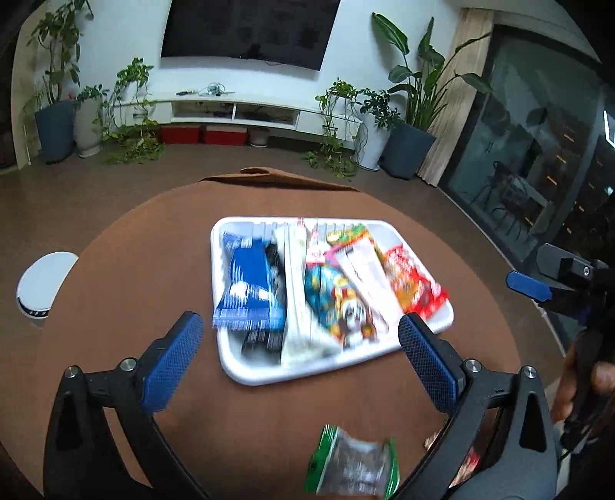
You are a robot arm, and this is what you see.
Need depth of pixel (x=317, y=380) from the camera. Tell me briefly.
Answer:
In camera coordinates, pixel (x=317, y=380) has a depth of 0.20 m.
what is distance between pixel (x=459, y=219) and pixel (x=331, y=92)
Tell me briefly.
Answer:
From pixel (x=459, y=219) to pixel (x=331, y=92) it is 1.81 m.
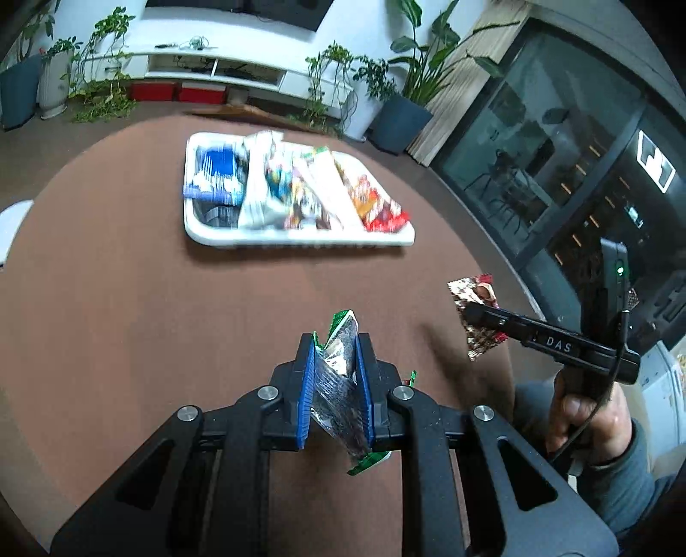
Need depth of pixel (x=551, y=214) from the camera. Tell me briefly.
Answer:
In camera coordinates, pixel (x=551, y=214) has a depth of 2.03 m.
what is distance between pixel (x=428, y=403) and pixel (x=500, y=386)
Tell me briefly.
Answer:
From pixel (x=428, y=403) to pixel (x=500, y=386) it is 0.32 m.
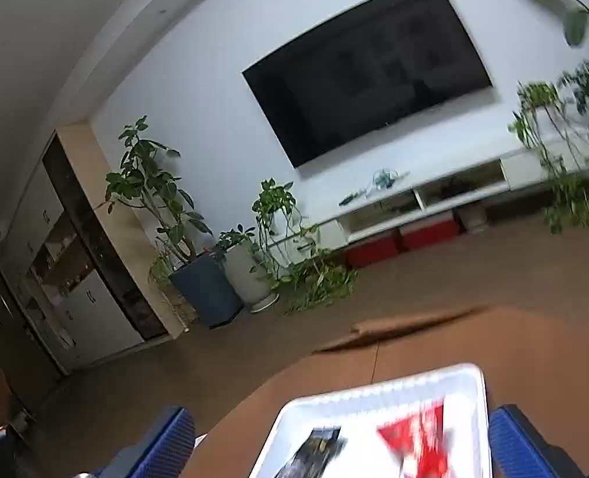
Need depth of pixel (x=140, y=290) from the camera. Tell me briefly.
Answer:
In camera coordinates, pixel (x=140, y=290) has a depth of 2.99 m.
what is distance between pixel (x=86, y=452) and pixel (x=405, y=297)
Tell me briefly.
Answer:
From pixel (x=86, y=452) to pixel (x=405, y=297) it is 2.38 m.
